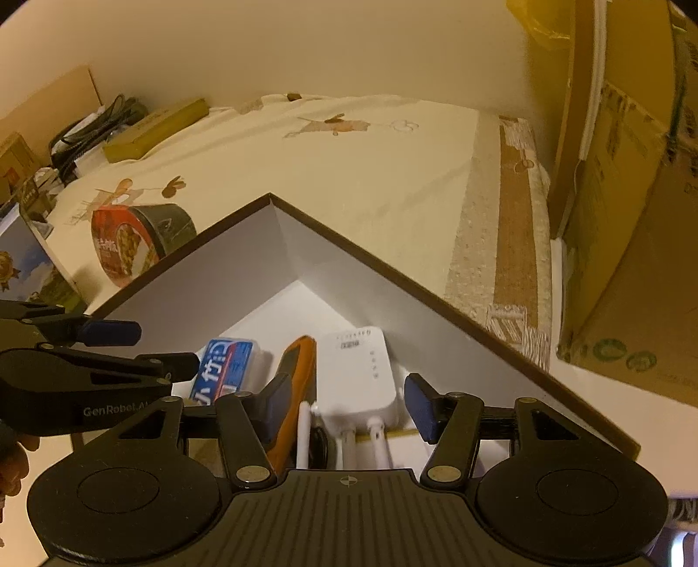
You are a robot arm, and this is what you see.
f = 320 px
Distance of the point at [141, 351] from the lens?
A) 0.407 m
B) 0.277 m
B
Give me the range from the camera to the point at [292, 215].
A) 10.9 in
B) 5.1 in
A
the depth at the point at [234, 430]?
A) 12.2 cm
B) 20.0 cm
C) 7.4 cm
C
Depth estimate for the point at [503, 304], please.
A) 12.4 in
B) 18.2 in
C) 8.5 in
A
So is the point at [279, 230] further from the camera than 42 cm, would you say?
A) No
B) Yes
A
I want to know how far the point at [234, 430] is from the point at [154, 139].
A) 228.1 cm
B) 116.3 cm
B
